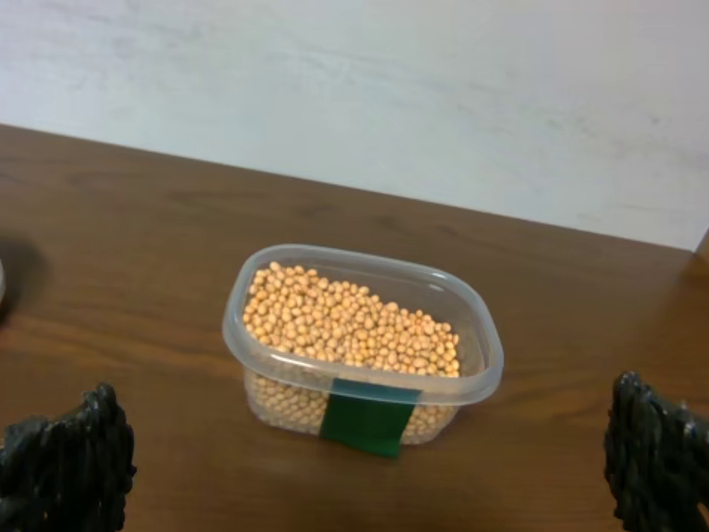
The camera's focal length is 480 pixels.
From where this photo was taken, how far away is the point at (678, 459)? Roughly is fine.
Somewhere near 0.07 meters.
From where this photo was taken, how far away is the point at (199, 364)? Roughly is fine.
Somewhere near 0.32 meters.
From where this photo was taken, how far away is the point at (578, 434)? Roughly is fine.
Somewhere near 0.33 meters.
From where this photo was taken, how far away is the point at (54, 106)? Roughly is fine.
Somewhere near 0.55 meters.
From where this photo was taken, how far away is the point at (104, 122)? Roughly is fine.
Somewhere near 0.56 meters.
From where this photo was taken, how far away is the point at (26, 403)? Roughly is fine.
Somewhere near 0.27 meters.
